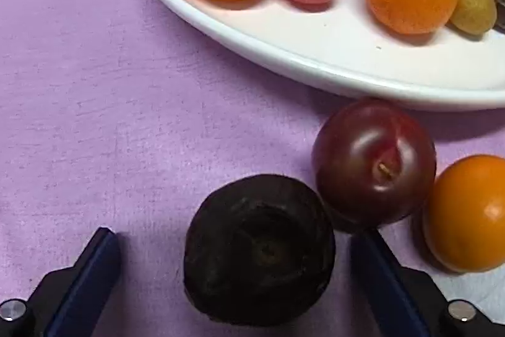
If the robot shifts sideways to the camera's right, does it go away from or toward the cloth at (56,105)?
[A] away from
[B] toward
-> A
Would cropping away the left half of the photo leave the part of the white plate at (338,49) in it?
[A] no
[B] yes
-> B
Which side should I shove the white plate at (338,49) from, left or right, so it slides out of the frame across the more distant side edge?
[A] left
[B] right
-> B
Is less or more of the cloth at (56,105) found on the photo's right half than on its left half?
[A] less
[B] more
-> A
